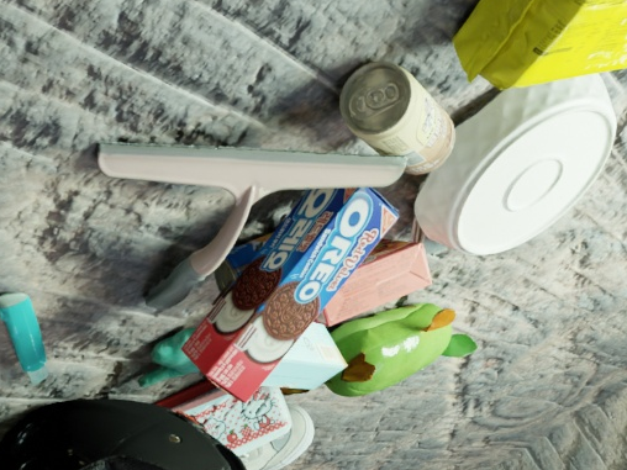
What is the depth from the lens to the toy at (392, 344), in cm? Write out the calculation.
Edges: (325, 384), (464, 333)
True size across the line of sight ≈ 17.4 cm
Size in pixels = √((464 - 325)² + (384 - 333)²) = 148 px
Focal length ≈ 1130 px
Depth = focal length · true size / size in pixels = 1130 · 17.4 / 148 = 132.9 cm
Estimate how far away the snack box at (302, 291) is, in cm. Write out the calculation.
Edges: (370, 187), (208, 380)
True size across the line of sight ≈ 21.2 cm
Size in pixels = √((370 - 208)² + (380 - 187)²) = 252 px
Depth = focal length · true size / size in pixels = 1130 · 21.2 / 252 = 95.1 cm
